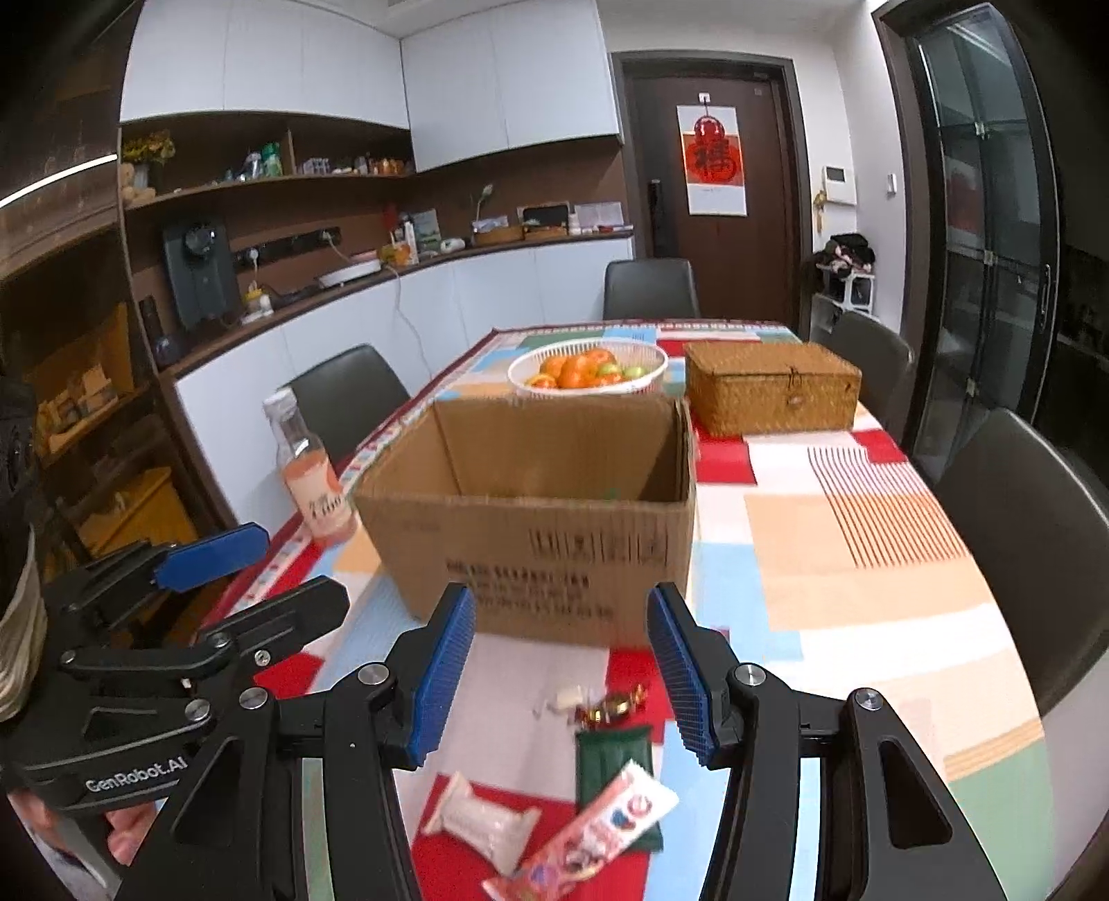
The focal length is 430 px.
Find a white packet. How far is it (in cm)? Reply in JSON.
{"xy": [486, 822], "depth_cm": 18.8}
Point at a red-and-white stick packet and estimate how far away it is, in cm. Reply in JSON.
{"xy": [590, 843], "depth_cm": 17.8}
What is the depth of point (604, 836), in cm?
17.9
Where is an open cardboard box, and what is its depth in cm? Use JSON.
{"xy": [541, 513], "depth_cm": 24.1}
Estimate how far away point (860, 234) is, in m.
1.540
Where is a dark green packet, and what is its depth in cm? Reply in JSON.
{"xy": [614, 753], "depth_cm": 23.6}
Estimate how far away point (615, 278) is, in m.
1.633
